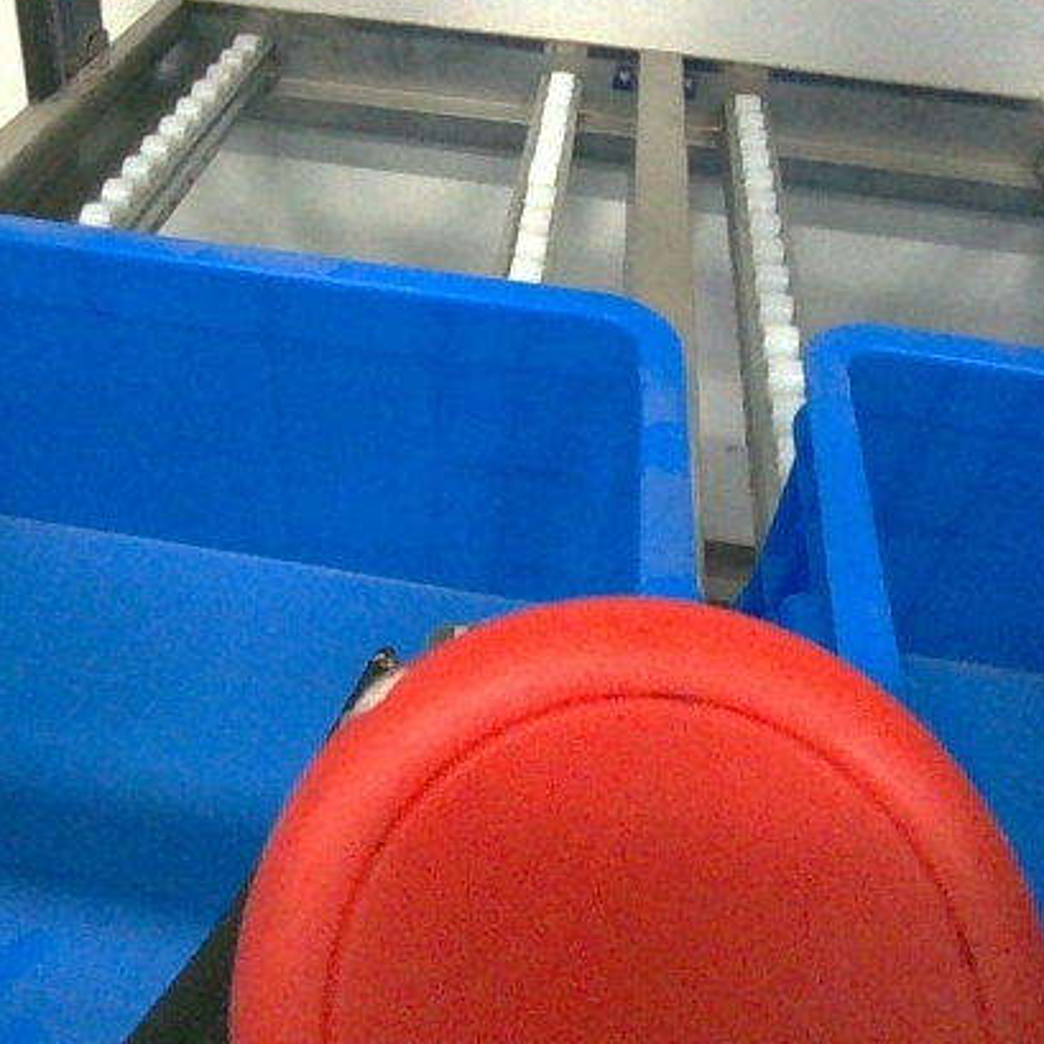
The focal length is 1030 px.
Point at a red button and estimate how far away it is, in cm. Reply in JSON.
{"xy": [649, 838], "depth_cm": 6.9}
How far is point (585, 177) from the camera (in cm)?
96.0
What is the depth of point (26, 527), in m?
0.47
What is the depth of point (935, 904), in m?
0.07
